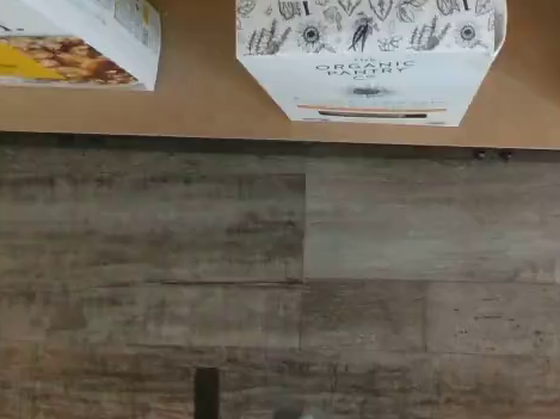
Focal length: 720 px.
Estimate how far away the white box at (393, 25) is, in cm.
33.0
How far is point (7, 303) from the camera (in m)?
0.57
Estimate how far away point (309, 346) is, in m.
0.56
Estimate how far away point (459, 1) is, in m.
0.32
